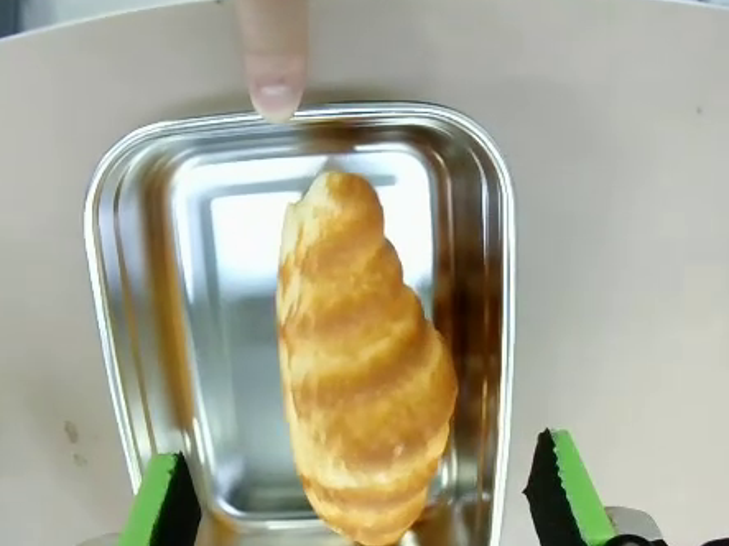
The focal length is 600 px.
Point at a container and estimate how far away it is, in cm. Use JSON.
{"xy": [190, 196], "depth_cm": 22.0}
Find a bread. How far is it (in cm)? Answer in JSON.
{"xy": [366, 365], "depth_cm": 17.4}
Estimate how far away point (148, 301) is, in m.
0.21
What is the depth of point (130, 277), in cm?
19.4
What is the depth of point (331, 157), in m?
0.21
